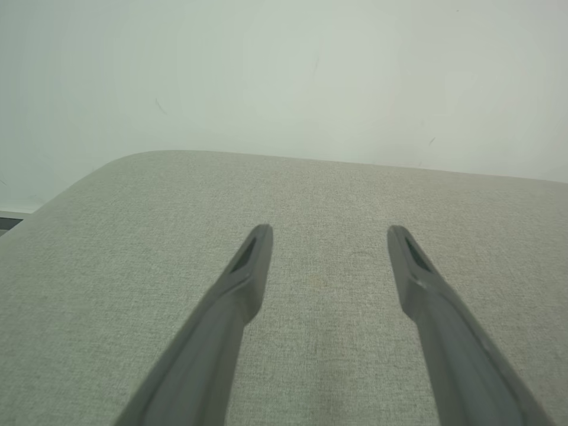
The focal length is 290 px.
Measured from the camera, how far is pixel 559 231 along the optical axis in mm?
286

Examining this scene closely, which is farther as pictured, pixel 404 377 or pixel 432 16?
pixel 432 16

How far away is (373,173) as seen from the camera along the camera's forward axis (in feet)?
1.370

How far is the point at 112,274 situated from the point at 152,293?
45 mm

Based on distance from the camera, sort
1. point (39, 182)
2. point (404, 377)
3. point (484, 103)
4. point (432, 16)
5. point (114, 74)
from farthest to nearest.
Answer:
point (39, 182)
point (114, 74)
point (484, 103)
point (432, 16)
point (404, 377)

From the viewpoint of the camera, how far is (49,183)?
76.8 centimetres

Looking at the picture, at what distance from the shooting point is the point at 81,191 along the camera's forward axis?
386 millimetres

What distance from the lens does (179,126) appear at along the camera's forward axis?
66.0 centimetres

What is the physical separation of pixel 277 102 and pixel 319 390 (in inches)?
21.97

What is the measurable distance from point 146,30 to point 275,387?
0.652 metres

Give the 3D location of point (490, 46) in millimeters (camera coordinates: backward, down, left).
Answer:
(-507, -323, -395)

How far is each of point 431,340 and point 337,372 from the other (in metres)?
0.130

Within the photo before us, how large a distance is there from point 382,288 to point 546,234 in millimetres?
224

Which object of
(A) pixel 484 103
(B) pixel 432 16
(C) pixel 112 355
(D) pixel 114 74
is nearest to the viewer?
(C) pixel 112 355

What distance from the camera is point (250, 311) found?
8.7 cm

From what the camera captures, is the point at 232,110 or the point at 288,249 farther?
the point at 232,110

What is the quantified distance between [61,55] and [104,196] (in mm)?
442

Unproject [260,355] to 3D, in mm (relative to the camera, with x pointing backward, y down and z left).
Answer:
(-188, 94, 15)

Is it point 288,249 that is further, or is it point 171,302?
point 288,249

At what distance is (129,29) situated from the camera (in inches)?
22.67

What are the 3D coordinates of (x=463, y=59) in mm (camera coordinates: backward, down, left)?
(-525, -303, -351)

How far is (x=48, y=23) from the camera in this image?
23.04 inches

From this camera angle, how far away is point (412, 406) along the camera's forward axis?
159 millimetres
